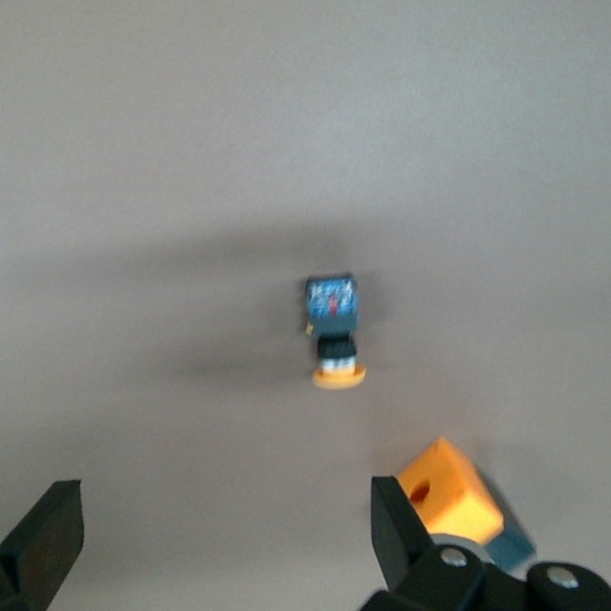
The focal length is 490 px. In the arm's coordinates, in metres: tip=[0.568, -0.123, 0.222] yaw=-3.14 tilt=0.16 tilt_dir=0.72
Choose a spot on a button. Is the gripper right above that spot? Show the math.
Button: pixel (334, 334)
Going straight down, the gripper lands at: (278, 318)
Offset right in the picture ~ 0.043 m
Offset up in the picture ~ -0.007 m
Picture right, in the arm's axes = (cos(yaw), sin(yaw)) = (cos(-3.14), sin(-3.14)) = (-1.000, -0.002)
Picture up, in the arm's axes = (-sin(yaw), cos(yaw)) = (0.002, -1.000)
Move = offset right * picture right + offset up * picture up = 0.043 * (-1.000, -0.002) + (-0.007) * (0.002, -1.000) = (-0.043, 0.007) m
Target = tip + move = (0.568, -0.123) + (-0.043, 0.007) = (0.525, -0.116) m
Distance to move = sqrt((-0.043)**2 + 0.007**2) = 0.044 m
Lined up (within 0.02 m)? 0.044 >= 0.02, so no
